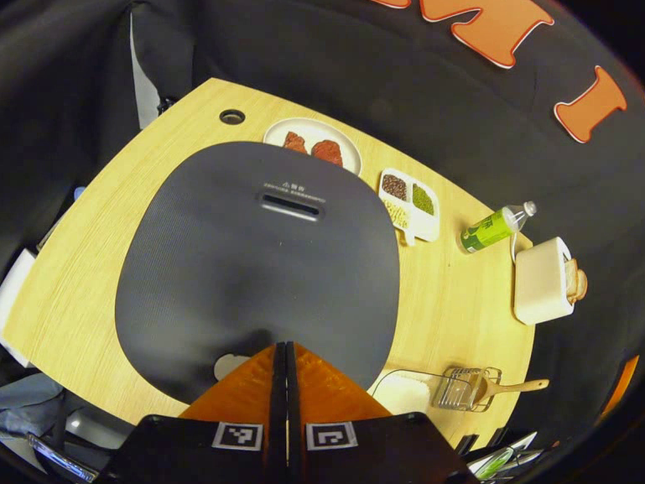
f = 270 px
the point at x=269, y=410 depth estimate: 75 mm
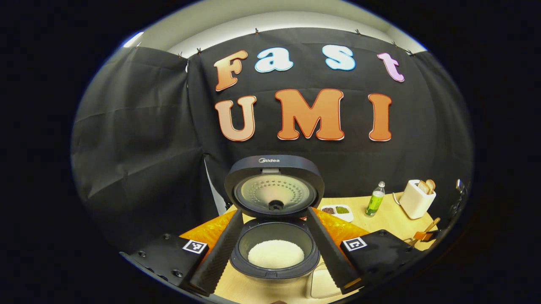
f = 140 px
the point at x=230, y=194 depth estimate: 313 mm
